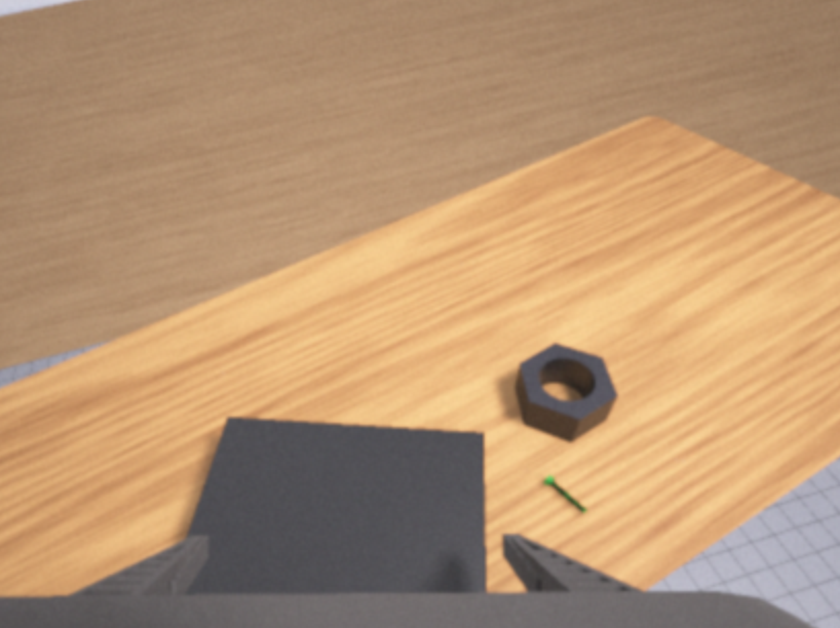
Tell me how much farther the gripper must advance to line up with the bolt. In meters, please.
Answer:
0.065 metres
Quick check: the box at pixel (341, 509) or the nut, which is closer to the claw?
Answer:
the box
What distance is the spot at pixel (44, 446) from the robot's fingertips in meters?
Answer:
0.198 metres
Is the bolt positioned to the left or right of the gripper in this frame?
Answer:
right
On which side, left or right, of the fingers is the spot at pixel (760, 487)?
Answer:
right
